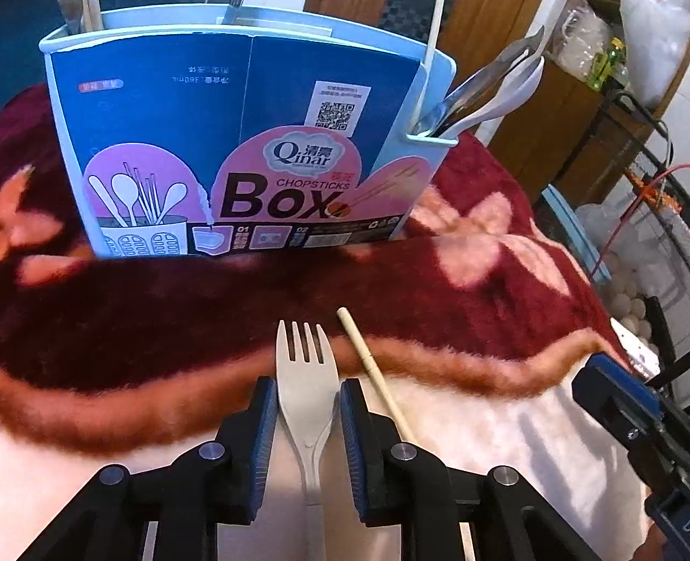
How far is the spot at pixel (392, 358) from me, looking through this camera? 15.1 cm
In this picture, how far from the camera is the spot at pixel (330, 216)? 16.1 cm
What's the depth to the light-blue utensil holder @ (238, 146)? 10.8 cm
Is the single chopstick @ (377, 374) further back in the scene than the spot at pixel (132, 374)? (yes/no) yes
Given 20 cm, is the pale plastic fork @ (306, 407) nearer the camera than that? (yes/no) yes
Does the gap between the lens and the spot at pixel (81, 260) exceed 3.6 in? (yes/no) yes
